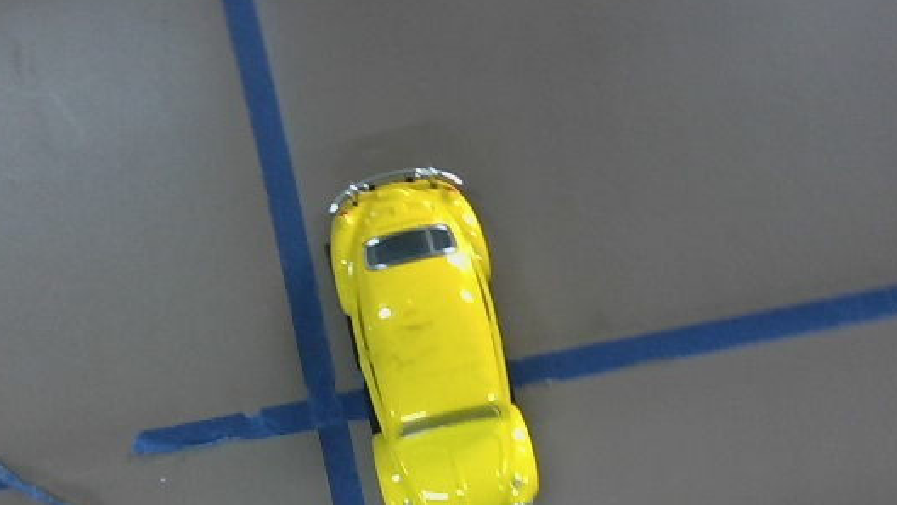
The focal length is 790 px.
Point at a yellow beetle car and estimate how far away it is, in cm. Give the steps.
Pixel: (454, 459)
Edges: (361, 370), (500, 339)
Span in pixels = √((500 − 361)² + (370 − 339)²) = 142 px
True span ≈ 4.2 cm
Depth = focal length × true span ÷ span in pixels = 790 × 4.2 ÷ 142 = 23.4 cm
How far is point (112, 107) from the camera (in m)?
0.26
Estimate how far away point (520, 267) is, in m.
0.26
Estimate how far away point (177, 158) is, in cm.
25.6
